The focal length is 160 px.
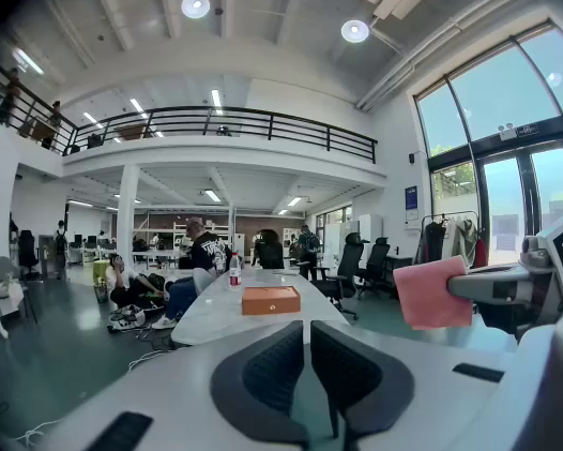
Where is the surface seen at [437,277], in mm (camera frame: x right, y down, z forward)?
(206, 66, 150)

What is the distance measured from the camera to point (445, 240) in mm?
1681

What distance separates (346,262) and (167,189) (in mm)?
5046

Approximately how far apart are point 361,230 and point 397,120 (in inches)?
111.06

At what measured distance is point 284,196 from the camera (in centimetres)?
516.6

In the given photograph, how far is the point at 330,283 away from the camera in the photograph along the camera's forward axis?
1.91m

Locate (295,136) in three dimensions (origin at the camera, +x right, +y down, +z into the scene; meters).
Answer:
(0.267, -1.900, 3.265)

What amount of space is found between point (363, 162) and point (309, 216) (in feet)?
10.45

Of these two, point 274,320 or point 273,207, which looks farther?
point 273,207

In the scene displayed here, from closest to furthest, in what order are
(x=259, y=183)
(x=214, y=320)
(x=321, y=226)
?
(x=214, y=320)
(x=259, y=183)
(x=321, y=226)

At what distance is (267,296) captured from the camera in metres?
0.64

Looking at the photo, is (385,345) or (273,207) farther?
(273,207)

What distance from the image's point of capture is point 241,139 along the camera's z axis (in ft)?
9.26

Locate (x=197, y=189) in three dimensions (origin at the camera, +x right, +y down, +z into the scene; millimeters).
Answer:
(-2465, -1089, 4580)

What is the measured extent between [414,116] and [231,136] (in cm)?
387.6

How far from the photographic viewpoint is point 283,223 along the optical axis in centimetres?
624.5

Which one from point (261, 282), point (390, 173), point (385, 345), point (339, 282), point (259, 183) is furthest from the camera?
point (259, 183)

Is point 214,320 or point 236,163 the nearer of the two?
point 214,320

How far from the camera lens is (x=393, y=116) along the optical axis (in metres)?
2.99

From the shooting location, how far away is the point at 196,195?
4914 millimetres

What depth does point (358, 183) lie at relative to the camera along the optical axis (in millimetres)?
3363

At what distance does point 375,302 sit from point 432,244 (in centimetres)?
136.1

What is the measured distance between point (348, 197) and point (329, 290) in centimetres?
365.3
